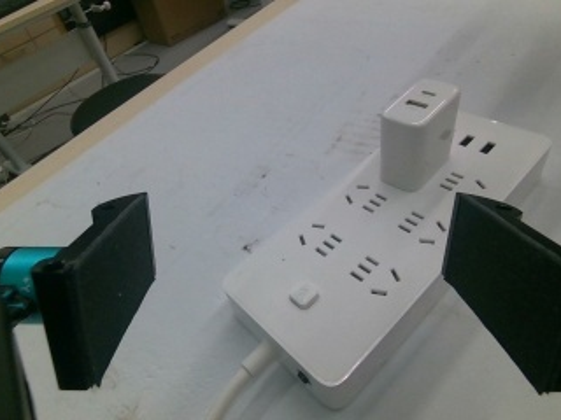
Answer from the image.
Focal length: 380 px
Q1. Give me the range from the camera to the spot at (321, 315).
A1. 7 in

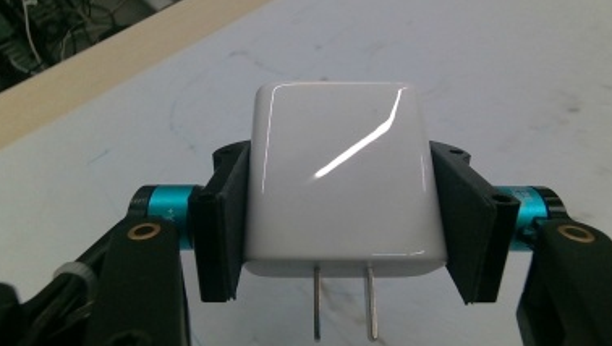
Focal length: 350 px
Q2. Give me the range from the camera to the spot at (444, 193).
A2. 4 in

